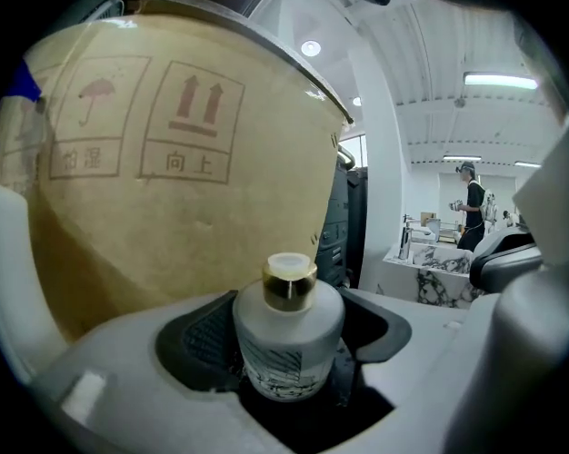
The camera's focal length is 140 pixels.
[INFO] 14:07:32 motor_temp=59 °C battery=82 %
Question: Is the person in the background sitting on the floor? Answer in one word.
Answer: No

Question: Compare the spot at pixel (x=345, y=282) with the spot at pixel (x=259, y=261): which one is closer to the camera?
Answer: It looks like the spot at pixel (x=259, y=261) is nearer.

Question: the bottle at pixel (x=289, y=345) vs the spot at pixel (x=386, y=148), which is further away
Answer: The farther one is the spot at pixel (x=386, y=148).

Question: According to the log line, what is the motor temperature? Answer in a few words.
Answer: 59 °C

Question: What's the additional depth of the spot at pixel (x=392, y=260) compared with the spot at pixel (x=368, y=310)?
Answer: Approximately 38.0 centimetres.

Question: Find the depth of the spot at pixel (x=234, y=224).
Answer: 8.8 centimetres.

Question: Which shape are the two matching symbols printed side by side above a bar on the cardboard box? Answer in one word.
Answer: Arrows

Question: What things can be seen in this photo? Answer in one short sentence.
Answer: A cardboard box, a bottle with a gold collar, a black and grey gripper, a standing person, marble-patterned blocks and ceiling lights are in view.

